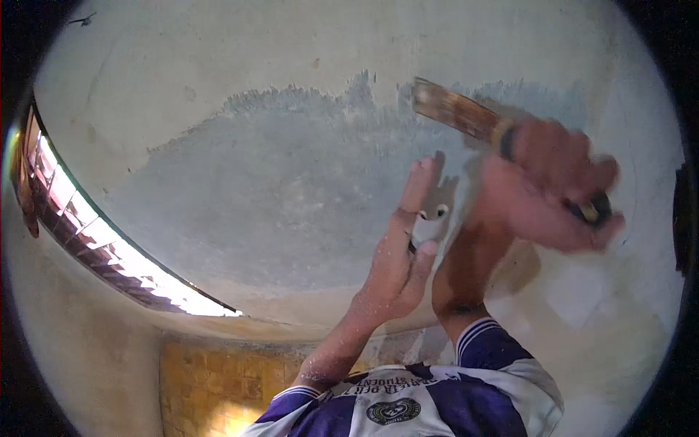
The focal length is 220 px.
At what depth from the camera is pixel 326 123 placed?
0.687ft

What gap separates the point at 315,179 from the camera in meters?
0.27

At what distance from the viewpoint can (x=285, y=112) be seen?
193 mm

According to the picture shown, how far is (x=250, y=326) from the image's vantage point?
84.7 cm

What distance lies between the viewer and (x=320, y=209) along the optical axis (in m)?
0.31

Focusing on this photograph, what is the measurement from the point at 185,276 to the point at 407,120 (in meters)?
0.59

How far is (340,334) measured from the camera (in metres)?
0.29

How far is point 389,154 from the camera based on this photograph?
9.80 inches

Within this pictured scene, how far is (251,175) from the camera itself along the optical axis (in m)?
0.25

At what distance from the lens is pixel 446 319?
0.32m

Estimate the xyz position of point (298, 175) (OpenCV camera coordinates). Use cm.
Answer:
(-6.2, -5.3, 26.2)

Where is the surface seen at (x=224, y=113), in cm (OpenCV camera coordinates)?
(-12.6, -10.6, 18.0)

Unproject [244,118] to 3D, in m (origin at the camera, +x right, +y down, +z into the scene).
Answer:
(-0.106, -0.101, 0.190)
